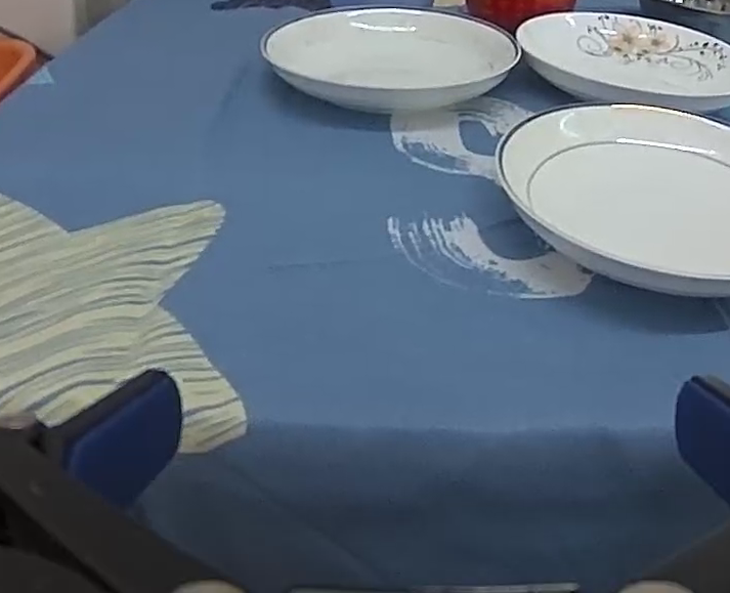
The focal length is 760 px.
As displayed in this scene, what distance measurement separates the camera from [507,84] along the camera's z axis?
1.731ft

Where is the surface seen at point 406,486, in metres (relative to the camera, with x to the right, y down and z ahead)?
(0.014, 0.068, 0.265)

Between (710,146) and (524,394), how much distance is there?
0.228m

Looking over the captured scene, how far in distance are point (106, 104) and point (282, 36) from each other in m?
0.136

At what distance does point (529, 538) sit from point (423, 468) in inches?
2.02

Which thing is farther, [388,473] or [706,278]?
[706,278]

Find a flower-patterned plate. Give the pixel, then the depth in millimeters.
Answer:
(637, 62), 562 millimeters

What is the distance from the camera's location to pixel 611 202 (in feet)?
1.239

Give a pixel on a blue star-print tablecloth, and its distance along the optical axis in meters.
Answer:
(333, 293), 0.328 meters

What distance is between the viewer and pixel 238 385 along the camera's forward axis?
279 millimetres

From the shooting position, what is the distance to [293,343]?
0.987ft

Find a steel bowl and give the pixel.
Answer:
(701, 5)

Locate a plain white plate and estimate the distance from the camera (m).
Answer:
(389, 55), 0.546 m

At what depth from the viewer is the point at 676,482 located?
0.860 ft

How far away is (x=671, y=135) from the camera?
16.38 inches

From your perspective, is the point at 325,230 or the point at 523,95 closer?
the point at 325,230

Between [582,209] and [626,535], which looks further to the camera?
[582,209]

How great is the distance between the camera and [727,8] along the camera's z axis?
643 millimetres

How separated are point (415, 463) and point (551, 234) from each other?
12.1 cm

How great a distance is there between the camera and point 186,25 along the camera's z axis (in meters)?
0.645

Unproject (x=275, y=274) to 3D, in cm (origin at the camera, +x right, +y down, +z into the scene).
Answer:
(-3.9, -0.9, 33.7)
